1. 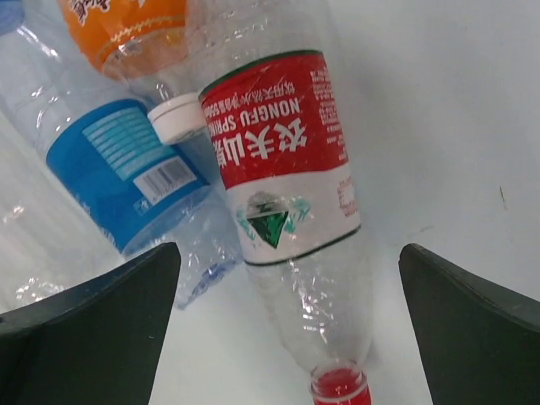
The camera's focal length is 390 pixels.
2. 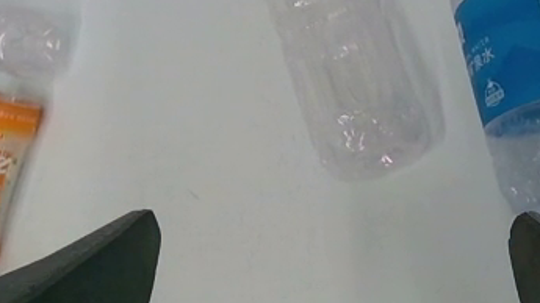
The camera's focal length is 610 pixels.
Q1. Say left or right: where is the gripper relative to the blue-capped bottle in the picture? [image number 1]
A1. right

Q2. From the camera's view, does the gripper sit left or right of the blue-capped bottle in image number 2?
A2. left

